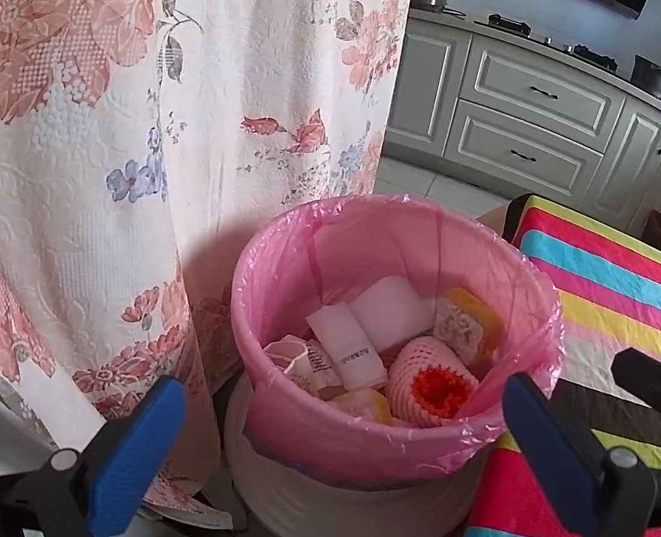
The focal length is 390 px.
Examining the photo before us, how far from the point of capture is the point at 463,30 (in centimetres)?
138.6

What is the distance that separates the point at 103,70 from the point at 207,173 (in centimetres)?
16.2

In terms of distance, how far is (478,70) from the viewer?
146.7cm

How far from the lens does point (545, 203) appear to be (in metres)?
0.538

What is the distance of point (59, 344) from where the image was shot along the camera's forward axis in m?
0.165

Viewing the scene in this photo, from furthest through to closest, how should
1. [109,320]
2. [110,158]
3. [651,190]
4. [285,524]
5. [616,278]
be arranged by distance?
1. [651,190]
2. [616,278]
3. [285,524]
4. [109,320]
5. [110,158]

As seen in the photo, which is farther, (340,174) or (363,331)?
(340,174)

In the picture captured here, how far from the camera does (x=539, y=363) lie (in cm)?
22.0

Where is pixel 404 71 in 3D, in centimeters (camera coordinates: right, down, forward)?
(34.1, -92.6, 161.8)

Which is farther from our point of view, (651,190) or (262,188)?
(651,190)

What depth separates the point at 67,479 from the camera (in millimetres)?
58

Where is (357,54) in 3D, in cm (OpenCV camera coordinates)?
(3.1, -26.0, 41.6)

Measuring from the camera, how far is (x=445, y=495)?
33.3 cm

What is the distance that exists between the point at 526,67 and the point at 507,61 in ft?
0.287

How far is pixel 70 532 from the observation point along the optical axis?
0.044 metres

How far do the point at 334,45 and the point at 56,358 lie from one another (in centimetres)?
31.8

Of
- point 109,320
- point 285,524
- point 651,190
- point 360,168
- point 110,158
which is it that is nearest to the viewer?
point 110,158

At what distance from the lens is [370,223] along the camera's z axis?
36.3 cm

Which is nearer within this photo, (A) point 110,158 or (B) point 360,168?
(A) point 110,158

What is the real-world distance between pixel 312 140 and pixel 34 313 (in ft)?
0.896

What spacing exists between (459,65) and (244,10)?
159.1 centimetres

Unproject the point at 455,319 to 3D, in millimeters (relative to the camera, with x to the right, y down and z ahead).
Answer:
(113, 46, 334)

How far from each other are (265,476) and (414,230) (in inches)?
11.48
